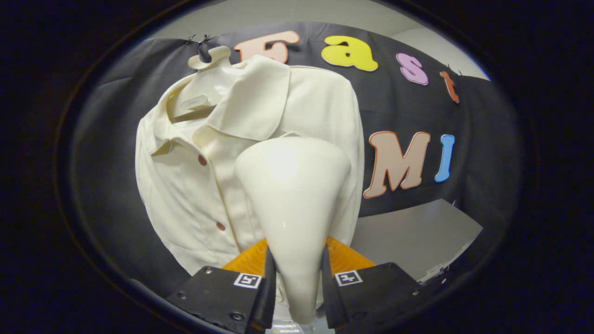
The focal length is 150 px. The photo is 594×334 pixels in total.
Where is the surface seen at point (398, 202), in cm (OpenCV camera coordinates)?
(47.0, 18.5, 59.5)

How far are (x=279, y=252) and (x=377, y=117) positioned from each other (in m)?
0.564

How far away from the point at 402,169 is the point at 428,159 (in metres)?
0.199

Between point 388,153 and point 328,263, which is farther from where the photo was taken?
point 388,153

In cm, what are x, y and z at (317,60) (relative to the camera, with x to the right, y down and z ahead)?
(6.1, -47.0, 40.5)

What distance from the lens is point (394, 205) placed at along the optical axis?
1.964ft

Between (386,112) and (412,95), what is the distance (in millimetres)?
210

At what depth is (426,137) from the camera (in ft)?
1.612

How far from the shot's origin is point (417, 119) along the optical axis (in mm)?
469

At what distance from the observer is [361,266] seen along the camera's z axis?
72mm

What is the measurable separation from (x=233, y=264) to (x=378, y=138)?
57.4 cm

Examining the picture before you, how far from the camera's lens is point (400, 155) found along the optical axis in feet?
1.688

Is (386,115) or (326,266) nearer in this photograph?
(326,266)

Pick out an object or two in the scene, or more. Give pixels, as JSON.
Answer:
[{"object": "cream hanger", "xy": [215, 62]}, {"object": "cream garment steamer", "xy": [293, 204]}, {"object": "cream buttoned jacket", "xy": [195, 185]}]

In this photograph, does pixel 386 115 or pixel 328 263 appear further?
pixel 386 115

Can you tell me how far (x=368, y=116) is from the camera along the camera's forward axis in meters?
0.471

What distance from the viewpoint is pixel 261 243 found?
4.38 inches

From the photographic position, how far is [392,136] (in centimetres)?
49.0
